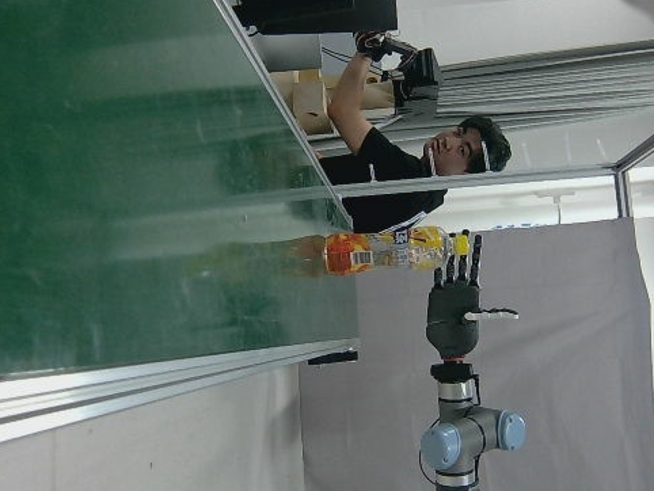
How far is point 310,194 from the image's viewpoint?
0.911 m

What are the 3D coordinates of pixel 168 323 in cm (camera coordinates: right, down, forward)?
(-8.7, 4.3, 34.9)

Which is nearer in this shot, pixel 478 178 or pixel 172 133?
pixel 172 133

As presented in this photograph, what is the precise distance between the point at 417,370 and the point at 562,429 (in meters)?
0.406

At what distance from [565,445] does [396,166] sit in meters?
0.921

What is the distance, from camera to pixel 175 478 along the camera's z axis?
0.843 m

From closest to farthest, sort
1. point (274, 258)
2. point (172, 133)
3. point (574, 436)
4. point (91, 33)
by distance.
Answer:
1. point (91, 33)
2. point (172, 133)
3. point (274, 258)
4. point (574, 436)

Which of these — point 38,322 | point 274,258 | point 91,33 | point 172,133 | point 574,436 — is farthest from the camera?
point 574,436

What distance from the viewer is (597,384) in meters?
1.609

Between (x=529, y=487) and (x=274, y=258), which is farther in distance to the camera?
(x=529, y=487)

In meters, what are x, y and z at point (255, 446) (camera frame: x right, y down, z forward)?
(-0.141, 0.399, 1.241)

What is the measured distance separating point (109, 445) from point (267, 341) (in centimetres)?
23.3

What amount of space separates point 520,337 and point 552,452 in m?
0.309

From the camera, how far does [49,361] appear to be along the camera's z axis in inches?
9.20

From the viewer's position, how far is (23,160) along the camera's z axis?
225 mm

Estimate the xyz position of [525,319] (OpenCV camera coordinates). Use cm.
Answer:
(53.7, 20.0, 166.3)

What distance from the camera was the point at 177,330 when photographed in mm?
361

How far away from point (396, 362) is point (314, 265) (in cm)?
85.6

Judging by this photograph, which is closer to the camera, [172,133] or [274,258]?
[172,133]

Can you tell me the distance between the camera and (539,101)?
295.8 centimetres

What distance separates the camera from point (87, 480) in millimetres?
627

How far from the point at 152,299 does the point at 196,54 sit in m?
0.190

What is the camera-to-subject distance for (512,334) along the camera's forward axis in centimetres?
166.4
